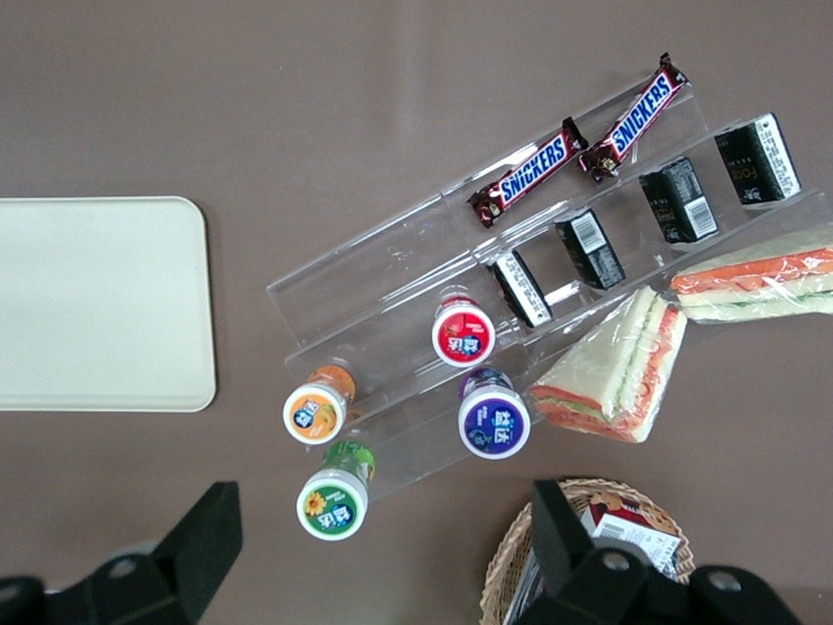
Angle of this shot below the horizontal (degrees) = 81
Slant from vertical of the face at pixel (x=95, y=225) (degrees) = 90
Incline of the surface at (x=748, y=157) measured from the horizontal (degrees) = 78
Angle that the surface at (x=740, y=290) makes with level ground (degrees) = 41
